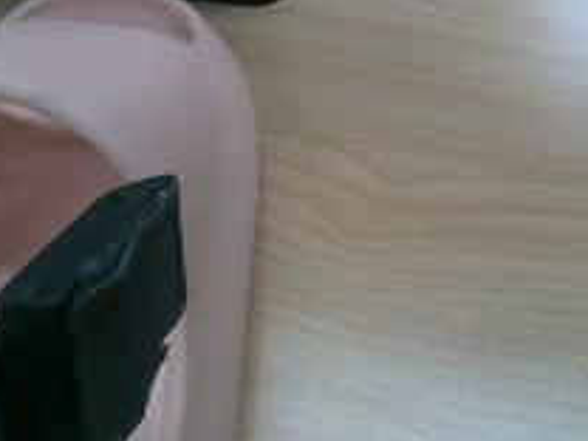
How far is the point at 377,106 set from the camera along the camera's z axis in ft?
0.772

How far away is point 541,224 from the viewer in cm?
19.0

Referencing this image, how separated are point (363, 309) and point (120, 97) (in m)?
0.091

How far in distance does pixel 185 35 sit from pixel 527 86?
131 millimetres

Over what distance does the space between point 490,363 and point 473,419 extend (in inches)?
0.65

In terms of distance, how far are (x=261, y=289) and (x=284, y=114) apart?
0.078 meters

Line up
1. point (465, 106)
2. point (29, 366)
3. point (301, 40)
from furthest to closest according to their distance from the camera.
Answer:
1. point (301, 40)
2. point (465, 106)
3. point (29, 366)

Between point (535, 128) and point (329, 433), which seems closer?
point (329, 433)

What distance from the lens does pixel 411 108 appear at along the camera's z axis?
231mm

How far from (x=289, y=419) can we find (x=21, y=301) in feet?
0.377

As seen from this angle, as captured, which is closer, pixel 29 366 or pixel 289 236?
pixel 29 366

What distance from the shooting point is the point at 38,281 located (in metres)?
0.072

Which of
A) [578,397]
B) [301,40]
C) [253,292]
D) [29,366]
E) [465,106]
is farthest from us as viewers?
[301,40]

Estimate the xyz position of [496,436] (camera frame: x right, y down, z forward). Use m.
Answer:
(0.052, 0.055, 0.156)

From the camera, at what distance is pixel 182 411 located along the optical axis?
0.152m

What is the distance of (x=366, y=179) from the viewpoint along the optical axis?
214 millimetres

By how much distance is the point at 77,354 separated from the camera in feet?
0.226

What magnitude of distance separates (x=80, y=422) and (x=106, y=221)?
26mm

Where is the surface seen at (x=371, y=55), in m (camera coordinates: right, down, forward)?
(0.033, -0.070, 0.255)

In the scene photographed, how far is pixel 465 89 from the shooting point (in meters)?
0.233

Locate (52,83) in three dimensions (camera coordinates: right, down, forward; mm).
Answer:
(-58, -33, 152)

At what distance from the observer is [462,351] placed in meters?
0.171
